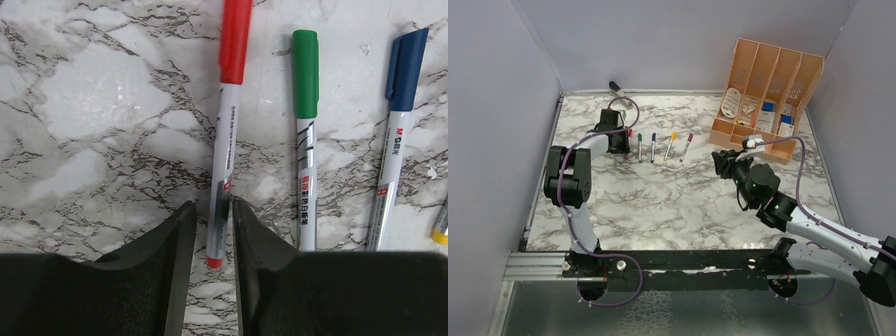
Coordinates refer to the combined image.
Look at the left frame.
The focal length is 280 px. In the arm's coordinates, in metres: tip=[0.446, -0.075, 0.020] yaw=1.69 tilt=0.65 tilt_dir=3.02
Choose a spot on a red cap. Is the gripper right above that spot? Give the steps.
Red cap: pixel (235, 39)
Where the gripper would land: (213, 205)
Error right in the picture ≈ 0.010 m
Error up in the picture ≈ 0.081 m
Picture right, in the arm's axes = (cos(yaw), sin(yaw)) = (cos(1.69), sin(1.69)) = (-0.119, 0.993)
Picture up, in the arm's axes = (-sin(yaw), cos(yaw)) = (-0.993, -0.119)
Move = error right * picture right + error up * picture up = 0.010 * (-0.119, 0.993) + 0.081 * (-0.993, -0.119) = (-0.082, 0.000) m
Goal = tip + move = (0.446, -0.075) + (-0.082, 0.000) = (0.364, -0.075) m
Length of the move = sqrt((-0.082)^2 + 0.000^2) = 0.082 m
Lined up (within 0.02 m)? 0.082 >= 0.02, so no
